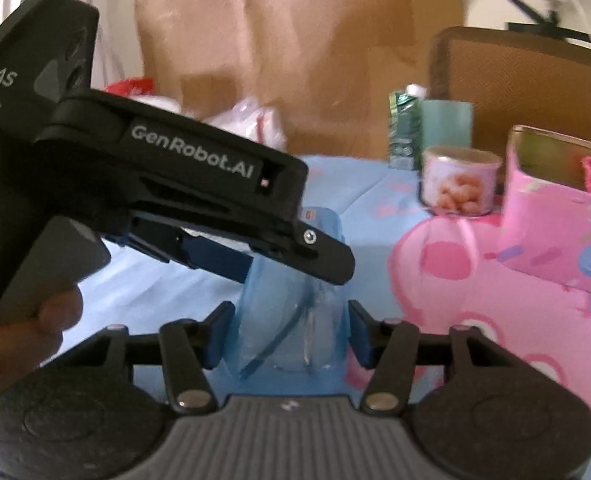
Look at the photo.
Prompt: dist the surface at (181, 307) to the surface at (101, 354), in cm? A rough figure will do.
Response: 12 cm.

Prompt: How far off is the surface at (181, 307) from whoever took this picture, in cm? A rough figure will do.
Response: 19 cm.

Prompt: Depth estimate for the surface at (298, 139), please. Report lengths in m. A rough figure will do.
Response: 0.60 m.

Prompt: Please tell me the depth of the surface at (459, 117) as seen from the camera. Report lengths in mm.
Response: 377 mm.

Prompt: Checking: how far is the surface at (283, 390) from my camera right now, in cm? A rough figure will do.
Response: 10 cm.

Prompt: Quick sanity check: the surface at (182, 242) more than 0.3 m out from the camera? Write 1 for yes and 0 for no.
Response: 0

